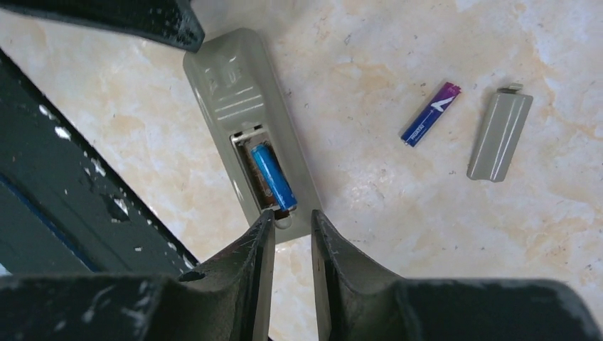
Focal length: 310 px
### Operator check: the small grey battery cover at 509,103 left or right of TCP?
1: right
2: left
1

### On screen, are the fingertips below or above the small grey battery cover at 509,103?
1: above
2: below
2

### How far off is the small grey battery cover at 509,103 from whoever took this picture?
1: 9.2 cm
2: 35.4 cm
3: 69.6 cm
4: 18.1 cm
4

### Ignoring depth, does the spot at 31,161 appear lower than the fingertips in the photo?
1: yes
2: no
2

